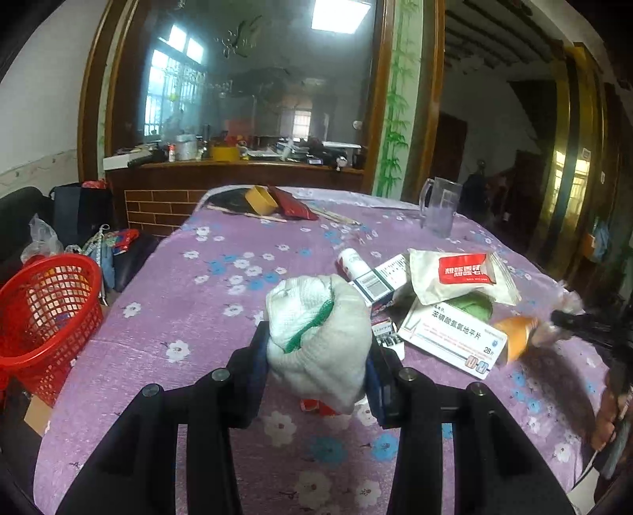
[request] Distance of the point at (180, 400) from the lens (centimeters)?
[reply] Estimated at 6.5 cm.
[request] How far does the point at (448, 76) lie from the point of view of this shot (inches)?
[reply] The point at (448, 76) sits about 119.9 in away.
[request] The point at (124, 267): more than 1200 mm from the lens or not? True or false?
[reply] false
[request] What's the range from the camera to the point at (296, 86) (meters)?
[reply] I'd estimate 0.851 m.
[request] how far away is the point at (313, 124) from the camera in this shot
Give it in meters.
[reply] It's roughly 0.944 m from the lens.
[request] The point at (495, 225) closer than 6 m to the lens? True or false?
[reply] true
